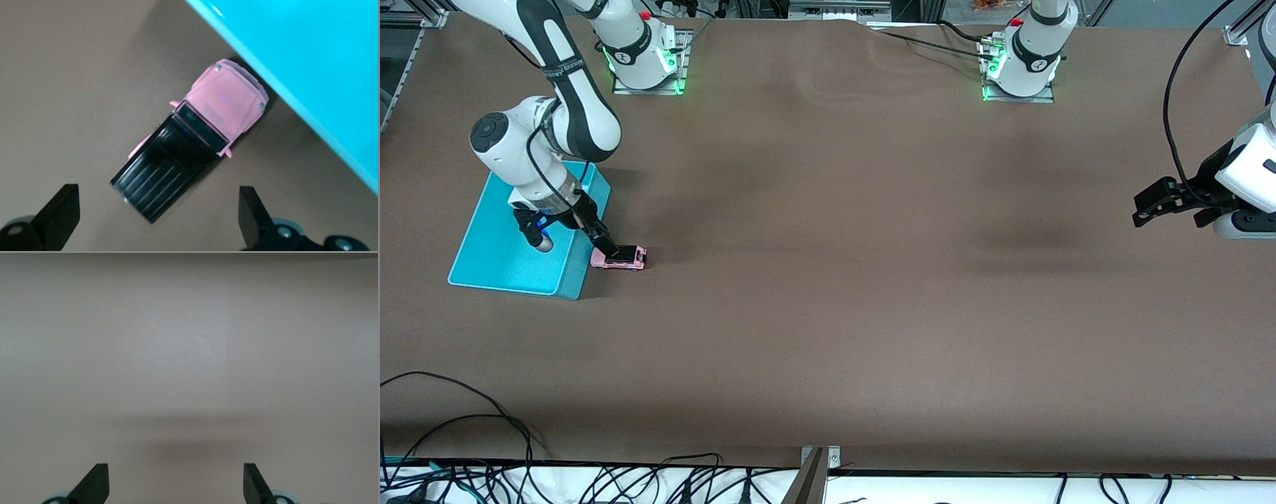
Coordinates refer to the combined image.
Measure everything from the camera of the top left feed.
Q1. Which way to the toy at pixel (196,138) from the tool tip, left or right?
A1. Right

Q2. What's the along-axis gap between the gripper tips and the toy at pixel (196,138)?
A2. 2.2 centimetres

